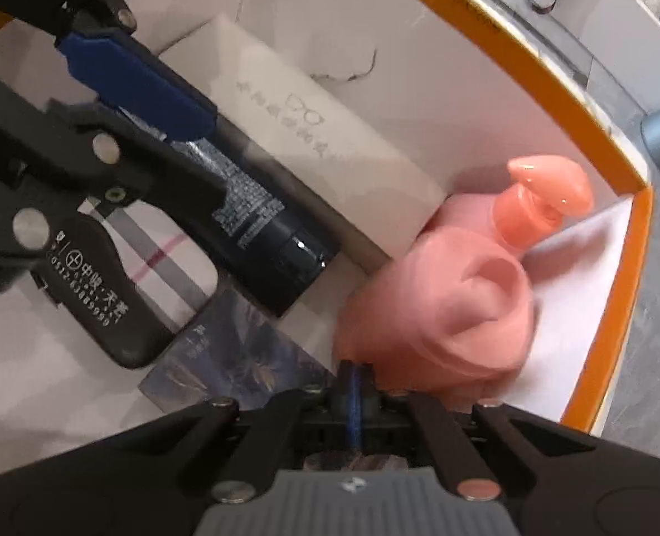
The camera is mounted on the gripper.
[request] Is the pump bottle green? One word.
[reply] Pink
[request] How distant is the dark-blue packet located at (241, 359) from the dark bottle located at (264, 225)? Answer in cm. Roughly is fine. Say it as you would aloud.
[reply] six centimetres
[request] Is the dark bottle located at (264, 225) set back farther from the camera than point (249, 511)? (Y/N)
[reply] Y
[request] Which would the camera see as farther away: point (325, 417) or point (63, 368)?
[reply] point (63, 368)
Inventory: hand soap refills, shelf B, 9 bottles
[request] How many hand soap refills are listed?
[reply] The inventory lists 9 bottles of hand soap refills.
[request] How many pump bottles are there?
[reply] There is one pump bottle.
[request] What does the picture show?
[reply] A gripper is above an orange-edged white container holding a pump bottle, a black tube, a pale box, a dark packet and a plaid-patterned item.
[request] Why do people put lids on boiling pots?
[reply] A lid traps heat, so the water boils faster.
